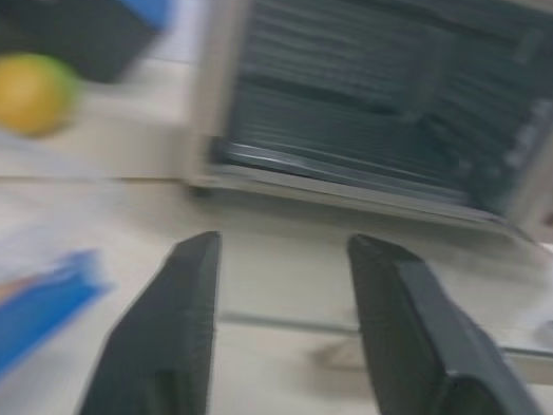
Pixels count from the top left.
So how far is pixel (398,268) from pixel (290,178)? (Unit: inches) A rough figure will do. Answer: 8
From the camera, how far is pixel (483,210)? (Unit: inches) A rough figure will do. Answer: 13
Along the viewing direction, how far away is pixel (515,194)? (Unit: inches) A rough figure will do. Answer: 13
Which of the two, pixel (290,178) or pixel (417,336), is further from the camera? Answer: pixel (290,178)
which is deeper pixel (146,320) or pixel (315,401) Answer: pixel (315,401)
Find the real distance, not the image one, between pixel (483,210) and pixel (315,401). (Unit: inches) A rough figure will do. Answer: 9
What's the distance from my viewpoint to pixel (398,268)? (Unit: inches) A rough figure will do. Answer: 3
